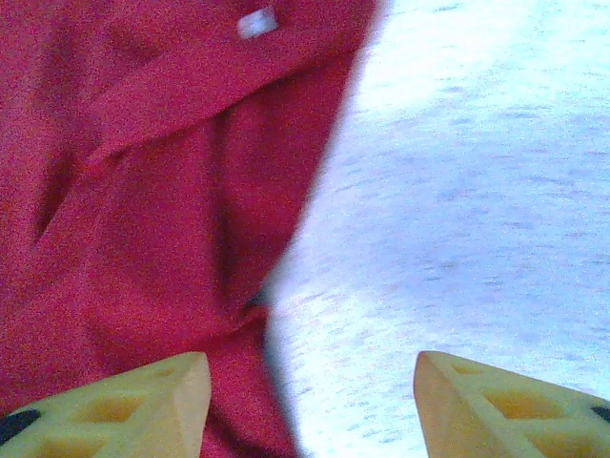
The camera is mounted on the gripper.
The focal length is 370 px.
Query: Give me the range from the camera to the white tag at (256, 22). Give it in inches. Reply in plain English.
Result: The z-distance from the camera to the white tag at (256, 22) is 7.5 in.
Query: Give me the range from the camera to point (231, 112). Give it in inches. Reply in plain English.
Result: The z-distance from the camera to point (231, 112) is 7.4 in.
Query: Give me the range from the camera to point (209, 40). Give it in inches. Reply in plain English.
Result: The z-distance from the camera to point (209, 40) is 7.6 in.
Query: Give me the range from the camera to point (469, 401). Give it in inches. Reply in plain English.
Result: The z-distance from the camera to point (469, 401) is 2.6 in.
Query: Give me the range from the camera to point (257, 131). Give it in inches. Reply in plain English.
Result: The z-distance from the camera to point (257, 131) is 7.4 in.
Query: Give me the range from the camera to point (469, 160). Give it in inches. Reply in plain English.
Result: The z-distance from the camera to point (469, 160) is 6.7 in.
